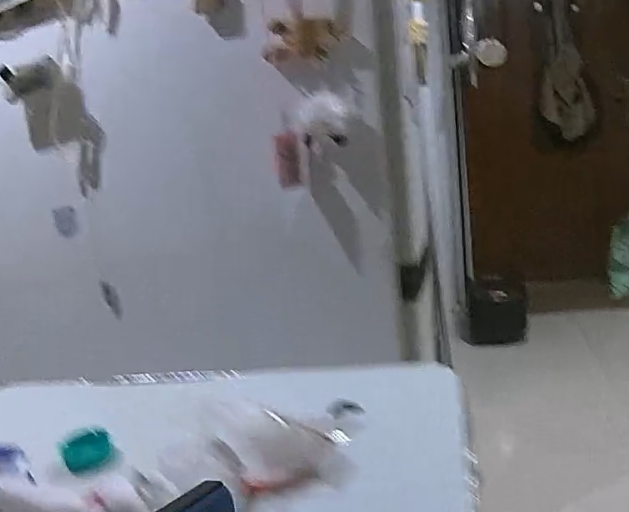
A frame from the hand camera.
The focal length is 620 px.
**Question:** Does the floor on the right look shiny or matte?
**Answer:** Shiny

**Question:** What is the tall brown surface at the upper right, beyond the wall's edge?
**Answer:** It looks like a brown wooden door.

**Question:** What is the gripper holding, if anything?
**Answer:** Nothing that can be seen

**Question:** Please give distance of point (269, 160) from the small teal cap at (86, 449).
**Answer:** 71.0 cm.

